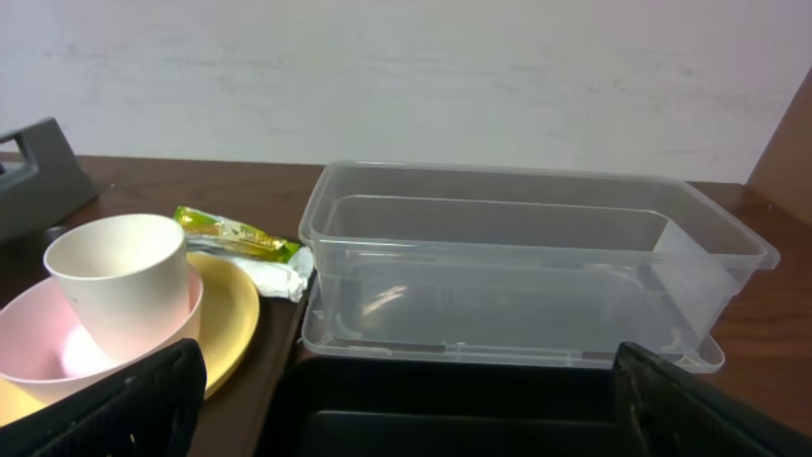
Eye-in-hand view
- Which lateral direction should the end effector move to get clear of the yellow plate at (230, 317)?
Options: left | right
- right
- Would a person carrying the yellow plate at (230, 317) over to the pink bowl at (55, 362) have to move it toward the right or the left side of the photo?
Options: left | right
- left
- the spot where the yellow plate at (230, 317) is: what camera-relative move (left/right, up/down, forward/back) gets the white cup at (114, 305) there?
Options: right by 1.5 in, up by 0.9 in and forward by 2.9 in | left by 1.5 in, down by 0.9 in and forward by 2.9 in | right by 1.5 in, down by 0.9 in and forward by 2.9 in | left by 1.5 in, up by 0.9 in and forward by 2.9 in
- right by 1.5 in, down by 0.9 in and forward by 2.9 in
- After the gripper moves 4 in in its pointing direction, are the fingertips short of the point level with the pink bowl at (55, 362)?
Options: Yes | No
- Yes
